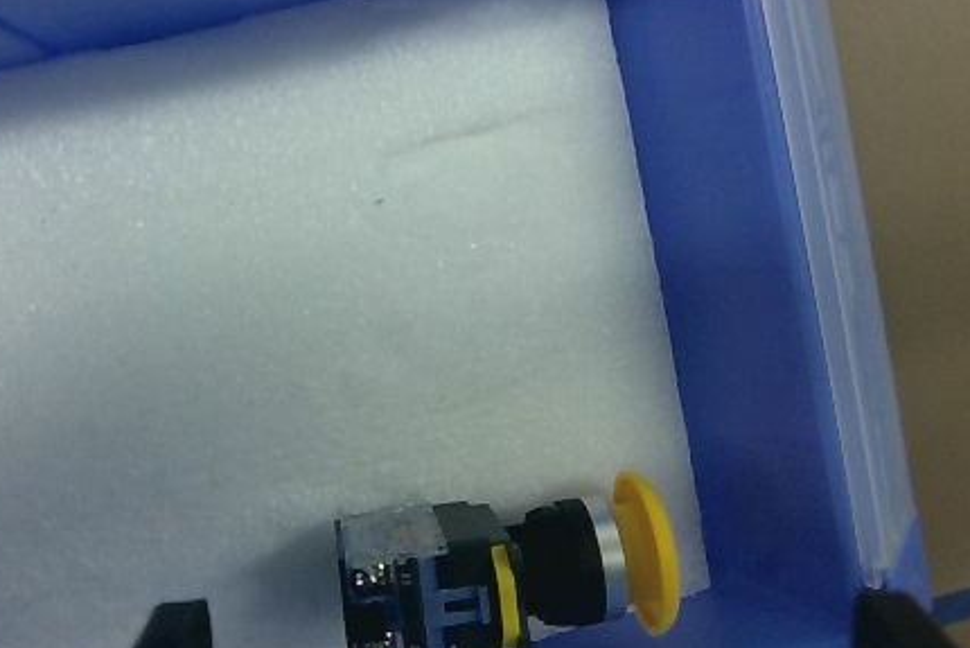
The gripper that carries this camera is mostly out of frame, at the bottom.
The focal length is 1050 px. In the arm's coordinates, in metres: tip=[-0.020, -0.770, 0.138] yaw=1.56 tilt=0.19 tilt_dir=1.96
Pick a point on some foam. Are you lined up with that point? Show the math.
Foam: pixel (77, 330)
Going straight down, the gripper lands at: (418, 456)
Offset right in the picture ≈ -0.082 m
Offset up in the picture ≈ 0.036 m
Picture right, in the arm's axes = (cos(yaw), sin(yaw)) = (cos(1.56), sin(1.56)) = (0.011, 1.000)
Picture up, in the arm's axes = (-sin(yaw), cos(yaw)) = (-1.000, 0.011)
Move = offset right × picture right + offset up × picture up = -0.082 × (0.011, 1.000) + 0.036 × (-1.000, 0.011) = (-0.037, -0.082) m
Goal = tip + move = (-0.020, -0.770) + (-0.037, -0.082) = (-0.057, -0.852) m
Distance to move = √((-0.037)² + (-0.082)²) = 0.090 m
Lined up (within 0.02 m)? 0.090 ≥ 0.02, so no
